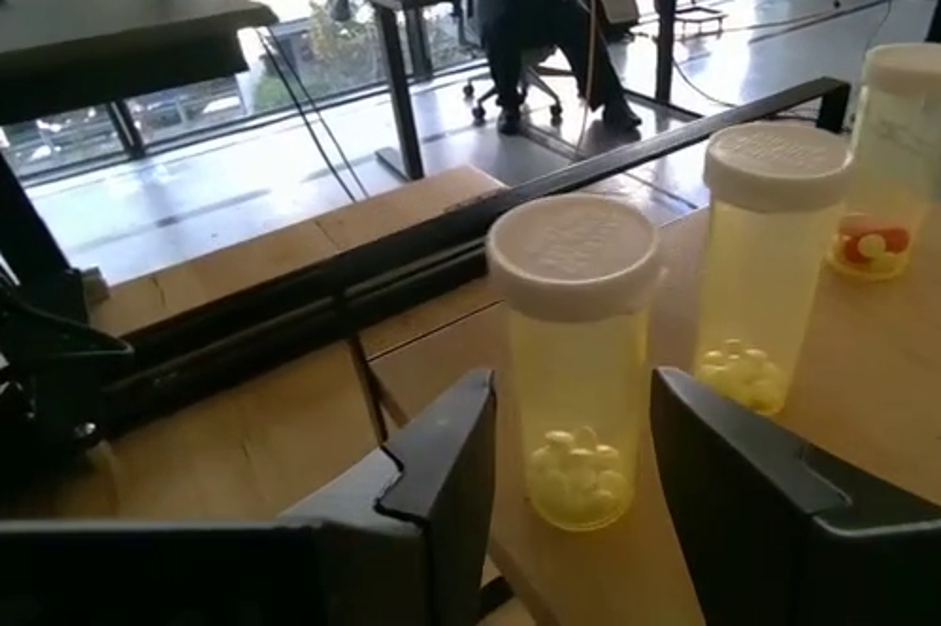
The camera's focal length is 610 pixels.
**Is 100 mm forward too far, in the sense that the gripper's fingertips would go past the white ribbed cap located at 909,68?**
yes

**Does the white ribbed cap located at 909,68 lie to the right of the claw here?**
yes

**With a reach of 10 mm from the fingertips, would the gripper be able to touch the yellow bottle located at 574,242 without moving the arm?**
no

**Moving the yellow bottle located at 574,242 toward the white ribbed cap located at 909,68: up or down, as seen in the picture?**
up

